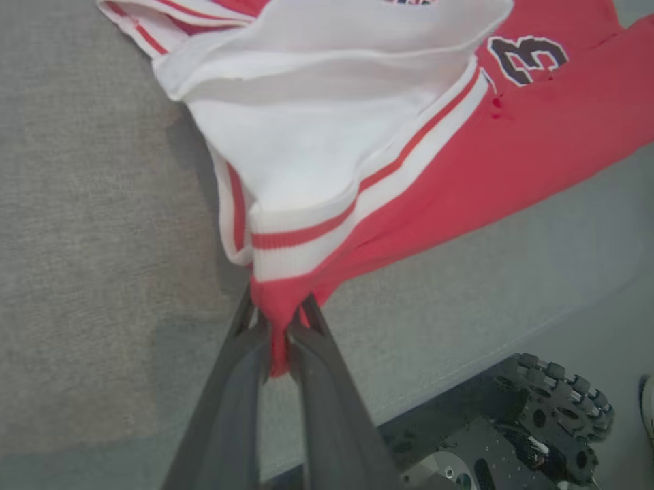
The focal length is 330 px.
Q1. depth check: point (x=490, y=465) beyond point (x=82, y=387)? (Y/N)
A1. Y

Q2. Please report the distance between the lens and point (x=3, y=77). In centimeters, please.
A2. approx. 11.8 centimetres

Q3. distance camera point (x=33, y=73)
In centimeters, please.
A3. approx. 12.3 centimetres

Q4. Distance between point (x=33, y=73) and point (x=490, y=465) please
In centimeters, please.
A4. approx. 62.0 centimetres

